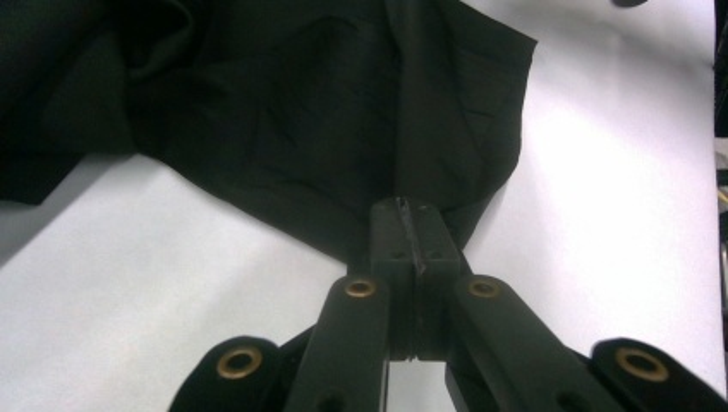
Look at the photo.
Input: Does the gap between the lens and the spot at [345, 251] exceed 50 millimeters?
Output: yes
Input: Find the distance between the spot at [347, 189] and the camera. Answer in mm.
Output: about 136 millimeters
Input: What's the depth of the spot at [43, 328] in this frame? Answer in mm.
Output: about 102 millimeters
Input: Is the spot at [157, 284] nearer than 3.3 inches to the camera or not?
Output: no
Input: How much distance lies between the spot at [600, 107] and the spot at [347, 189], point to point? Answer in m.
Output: about 0.162 meters
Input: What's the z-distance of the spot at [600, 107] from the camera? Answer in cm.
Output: about 20.6 centimeters
